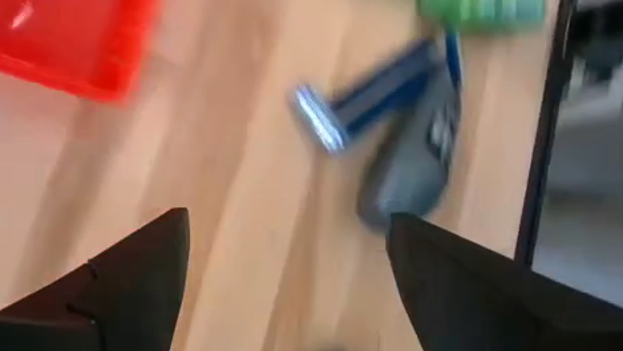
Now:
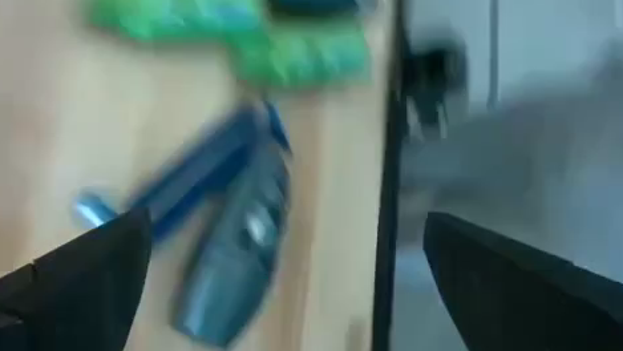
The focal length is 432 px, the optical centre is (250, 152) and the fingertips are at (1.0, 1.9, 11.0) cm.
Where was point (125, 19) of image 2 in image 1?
out of view
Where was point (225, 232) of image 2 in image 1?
[413, 136]
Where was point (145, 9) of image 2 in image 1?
out of view
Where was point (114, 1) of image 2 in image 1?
out of view
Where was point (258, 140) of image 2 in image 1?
[439, 66]
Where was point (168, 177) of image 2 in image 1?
[363, 86]
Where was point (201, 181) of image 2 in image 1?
[389, 94]
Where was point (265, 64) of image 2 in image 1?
[449, 1]
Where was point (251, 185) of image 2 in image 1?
[436, 101]
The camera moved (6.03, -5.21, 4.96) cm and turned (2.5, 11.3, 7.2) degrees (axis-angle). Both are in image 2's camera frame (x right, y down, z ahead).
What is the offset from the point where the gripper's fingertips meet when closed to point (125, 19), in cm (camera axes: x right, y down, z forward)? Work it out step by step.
Match in image 1: out of view, so can't triangulate
Estimated depth: about 24.3 cm
Right of the camera = (x - centre x) * depth / focal length = (125 - 250) * 24.3 / 432 = -7.0 cm
Down from the camera = (y - centre y) * depth / focal length = (19 - 152) * 24.3 / 432 = -7.5 cm
From the fingertips = (right, down, depth) - fingertips = (-7.0, -7.5, 24.3) - (1.0, 1.9, 11.0) = (-8.0, -9.4, 13.3) cm
Would the fingertips close on that exact spot? no
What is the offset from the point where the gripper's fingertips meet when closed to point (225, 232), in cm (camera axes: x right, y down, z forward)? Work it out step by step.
Match in image 1: (413, 136)
Lens distortion: small
Corrected for the turn = (413, 136) rotated by (-2.5, -11.3, -7.2) degrees = (319, 141)
Parallax in x = 319 - 225 = 94 px
Pixels from centre = 319 - 250 = 69 px
Depth = (focal length * move right - pixels from centre * move ahead) / parallax = (432 * 6.03 - 69 * 4.96) / 94 = (2604.96 - 342.24) / 94 = 2262.72 / 94 = 24.1 cm
Right of the camera = (x - centre x) * depth / focal length = (225 - 250) * 24.1 / 432 = -1.4 cm
Down from the camera = (y - centre y) * depth / focal length = (232 - 152) * 24.1 / 432 = 4.5 cm
From the fingertips = (right, down, depth) - fingertips = (-1.4, 4.5, 24.1) - (1.0, 1.9, 11.0) = (-2.4, 2.6, 13.1) cm
Would the fingertips close on that exact spot? no
